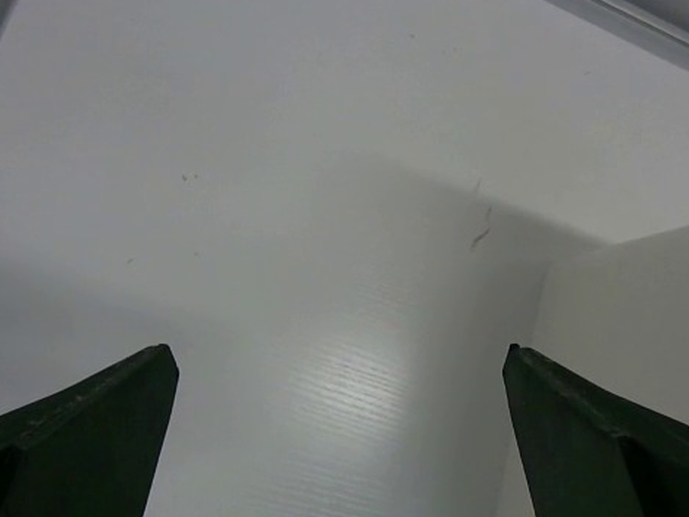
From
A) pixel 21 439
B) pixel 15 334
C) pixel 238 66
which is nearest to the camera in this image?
pixel 21 439

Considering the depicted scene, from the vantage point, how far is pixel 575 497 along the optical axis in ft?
0.323

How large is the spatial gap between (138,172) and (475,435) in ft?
0.965

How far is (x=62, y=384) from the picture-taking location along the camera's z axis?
0.353m

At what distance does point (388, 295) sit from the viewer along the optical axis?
1.340 feet

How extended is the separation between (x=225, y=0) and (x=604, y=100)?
1.022 ft

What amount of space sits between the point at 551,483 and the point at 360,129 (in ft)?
1.126

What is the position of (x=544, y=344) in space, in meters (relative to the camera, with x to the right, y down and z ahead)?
(0.145, 0.062, 0.410)

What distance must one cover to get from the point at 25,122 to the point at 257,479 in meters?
0.271

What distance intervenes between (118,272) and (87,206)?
0.153ft

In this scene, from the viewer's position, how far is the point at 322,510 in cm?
37.4

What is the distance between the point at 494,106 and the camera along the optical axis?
1.484 feet

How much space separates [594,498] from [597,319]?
29.8 centimetres

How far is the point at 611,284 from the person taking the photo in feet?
1.179

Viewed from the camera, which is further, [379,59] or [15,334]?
[379,59]

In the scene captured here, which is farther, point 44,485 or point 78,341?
point 78,341

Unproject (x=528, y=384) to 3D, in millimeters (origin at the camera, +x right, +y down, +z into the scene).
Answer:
(41, 28, 126)

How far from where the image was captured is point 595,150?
18.42 inches

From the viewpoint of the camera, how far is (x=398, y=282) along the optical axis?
41.2cm

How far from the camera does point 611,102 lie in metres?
0.479

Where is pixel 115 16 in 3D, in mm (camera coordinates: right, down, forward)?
(-153, -162, 396)

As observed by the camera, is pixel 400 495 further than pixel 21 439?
Yes

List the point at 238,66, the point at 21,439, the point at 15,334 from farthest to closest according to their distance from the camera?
the point at 238,66 > the point at 15,334 > the point at 21,439
